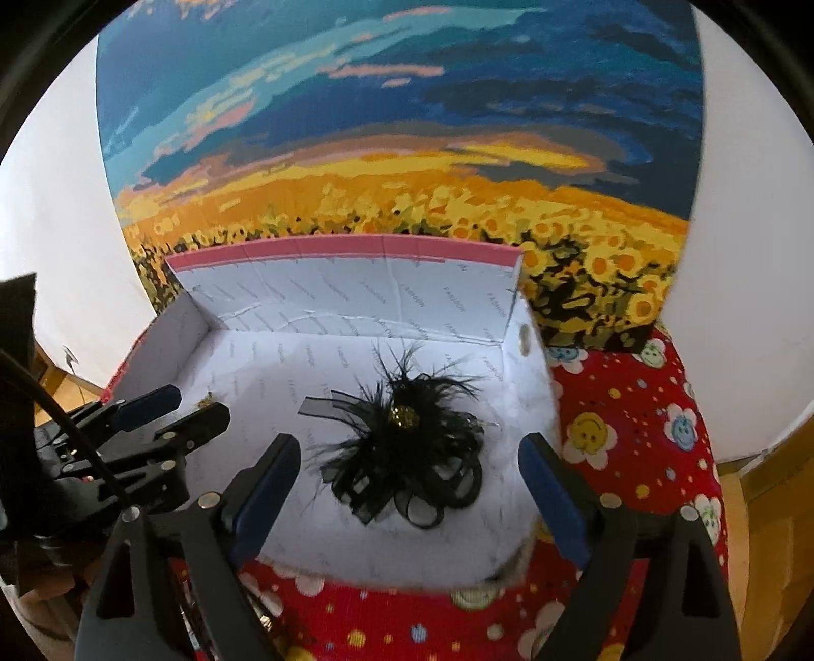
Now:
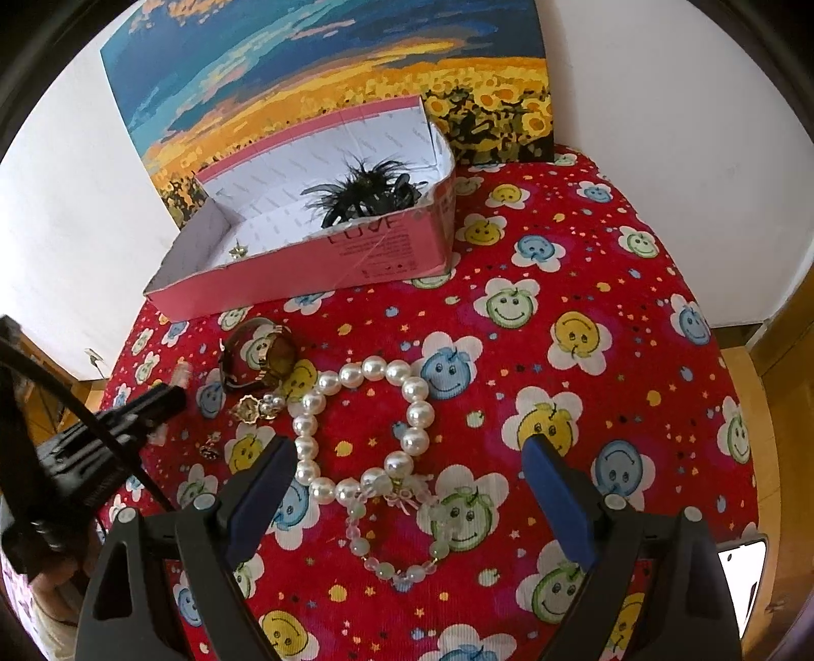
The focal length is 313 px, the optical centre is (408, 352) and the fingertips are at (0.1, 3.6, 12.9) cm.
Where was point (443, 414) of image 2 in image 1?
out of view
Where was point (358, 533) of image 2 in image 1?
out of view
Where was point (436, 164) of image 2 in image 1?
[502, 342]
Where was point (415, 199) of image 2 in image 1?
[482, 479]
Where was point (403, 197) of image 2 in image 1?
[464, 473]
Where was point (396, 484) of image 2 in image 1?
out of view
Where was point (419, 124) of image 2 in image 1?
[502, 290]
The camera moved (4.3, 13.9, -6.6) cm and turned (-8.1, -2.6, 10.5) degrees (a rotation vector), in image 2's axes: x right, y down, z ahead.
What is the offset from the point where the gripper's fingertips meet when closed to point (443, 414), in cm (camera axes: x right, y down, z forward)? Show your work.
Same point in image 1: out of view, so can't triangulate
Depth by eye ≈ 14.9 cm
Right of the camera = (x - centre x) × depth / focal length = (443 - 408) × 14.9 / 313 = 1.7 cm
Down from the camera = (y - centre y) × depth / focal length = (414 - 352) × 14.9 / 313 = 3.0 cm
Offset = (right, down, depth) - fingertips = (1.7, 3.0, 14.9) - (0.1, 3.6, 12.9) = (1.6, -0.6, 2.0) cm
Would the fingertips close on that exact spot? no
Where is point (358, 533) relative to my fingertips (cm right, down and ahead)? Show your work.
Same point in image 1: out of view, so can't triangulate
Depth by eye ≈ 11.6 cm
Right of the camera ≈ -2.1 cm
Down from the camera ≈ 7.7 cm
Offset = (right, down, depth) - fingertips = (-2.1, 7.7, 11.6) - (0.1, 3.6, 12.9) = (-2.2, 4.1, -1.3) cm
Would the fingertips close on that exact spot? no
